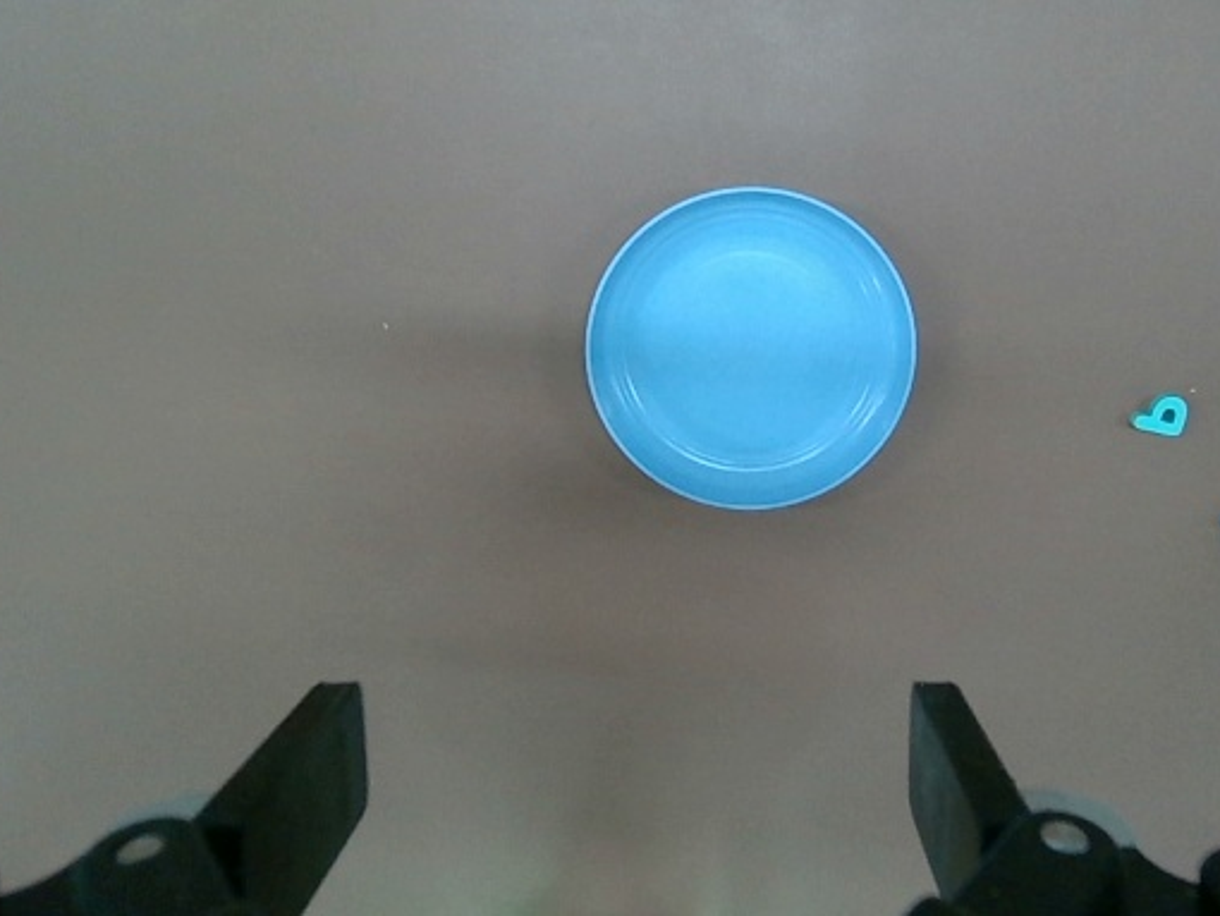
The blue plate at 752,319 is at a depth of 22.3 inches.
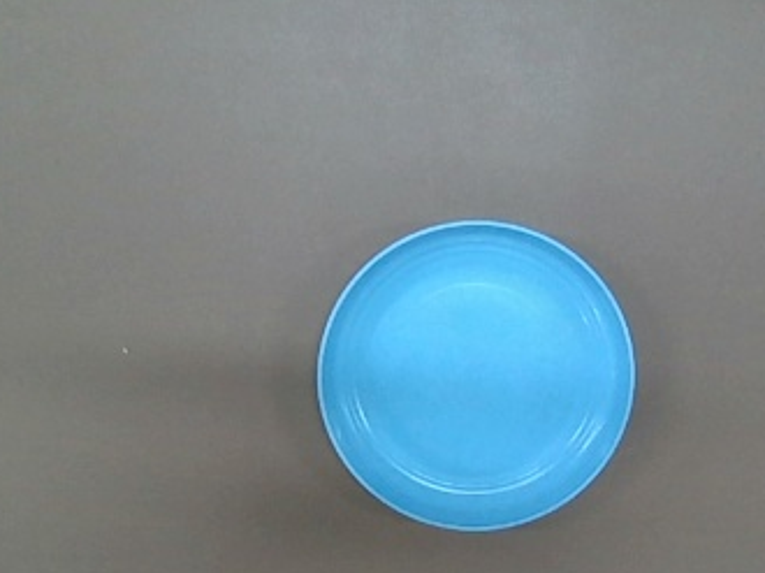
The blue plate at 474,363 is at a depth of 22.6 inches.
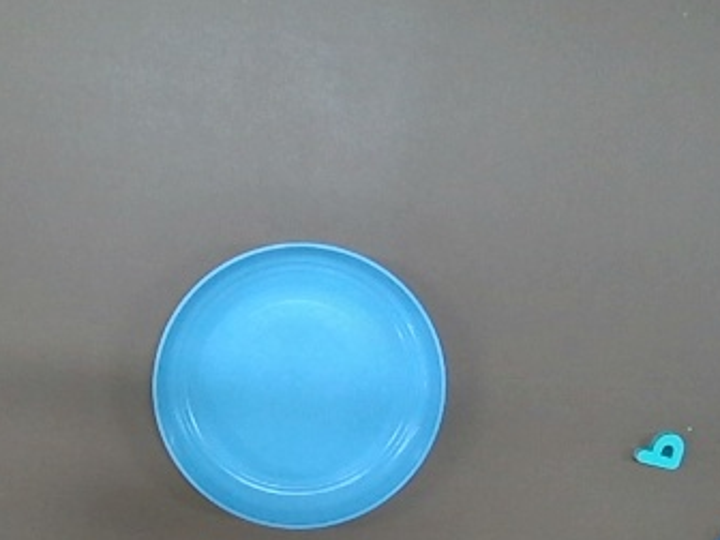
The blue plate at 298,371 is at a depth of 22.6 inches.
